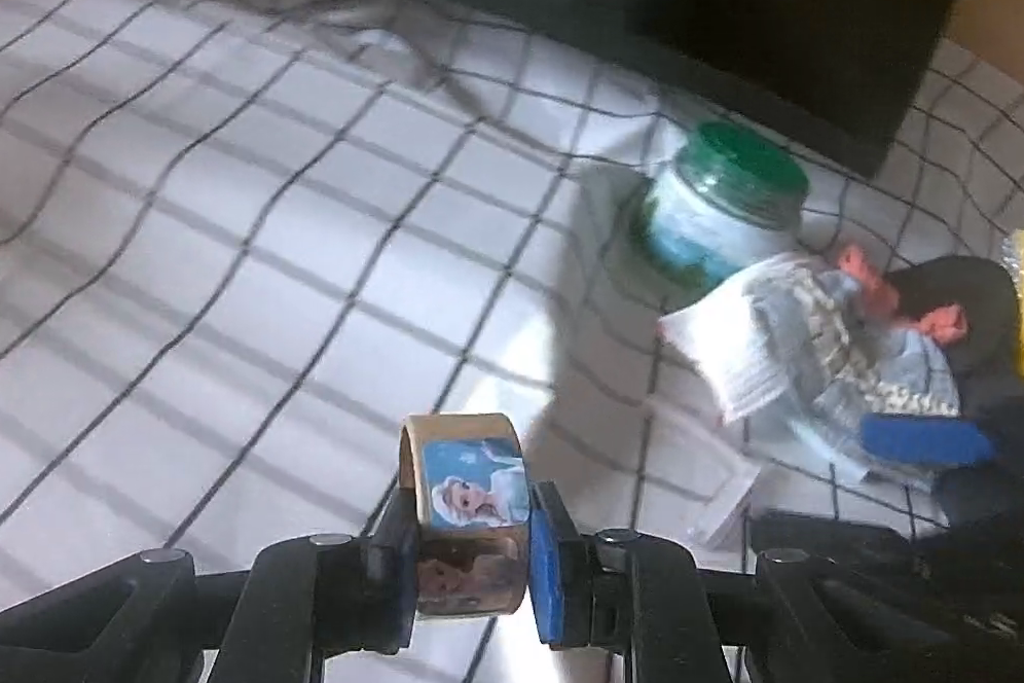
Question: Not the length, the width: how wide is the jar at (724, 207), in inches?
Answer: about 2.7 in

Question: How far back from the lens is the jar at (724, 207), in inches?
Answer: about 13.6 in

